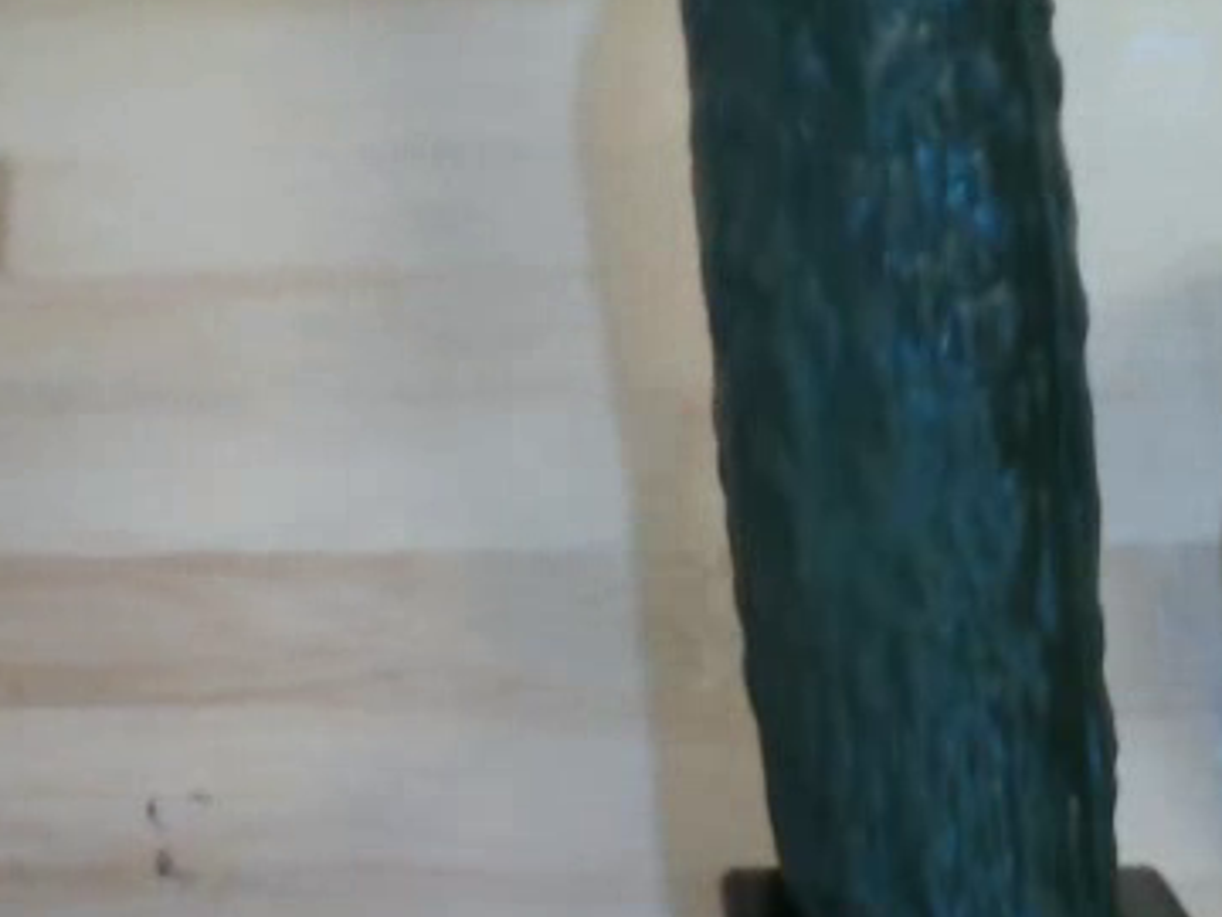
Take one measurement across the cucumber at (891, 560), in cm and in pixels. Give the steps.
Physical size ≈ 2.8 cm
Edge pixels: (734, 576), (1099, 539)
Apparent size = sqrt((1099 - 734)^2 + (576 - 539)^2) = 367 px
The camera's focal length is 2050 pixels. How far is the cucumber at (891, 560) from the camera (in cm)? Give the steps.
Depth = focal length * physical size / apparent size = 2050 * 2.8 / 367 = 15.6 cm
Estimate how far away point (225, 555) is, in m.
0.303
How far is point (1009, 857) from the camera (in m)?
0.153
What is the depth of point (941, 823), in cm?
15.3
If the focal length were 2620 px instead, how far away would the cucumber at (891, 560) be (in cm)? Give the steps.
Depth = focal length * physical size / apparent size = 2620 * 2.8 / 367 = 20.0 cm
